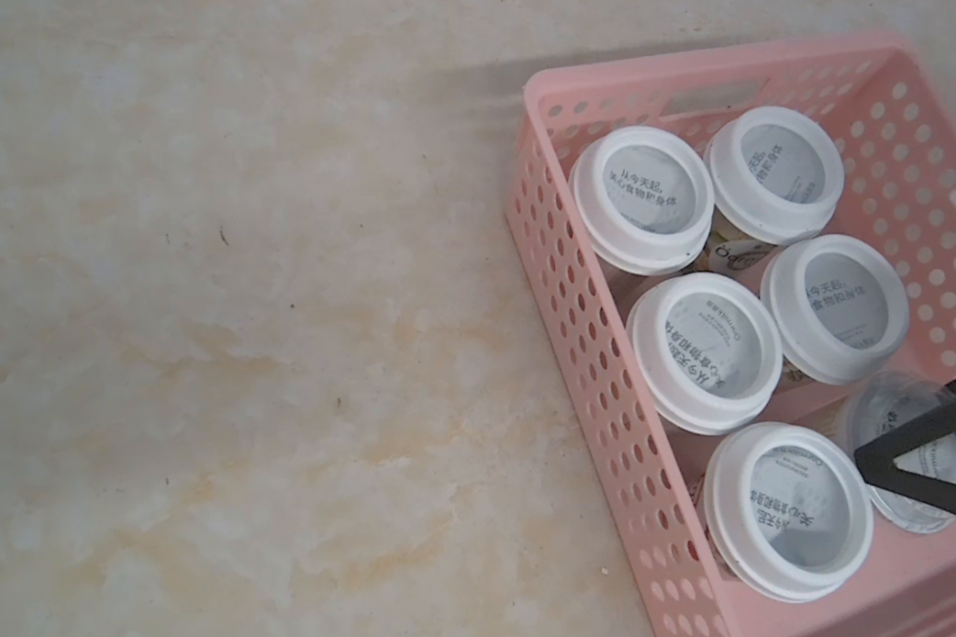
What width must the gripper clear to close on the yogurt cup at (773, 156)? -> approx. 2.5 inches
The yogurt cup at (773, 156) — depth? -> approx. 12.5 inches
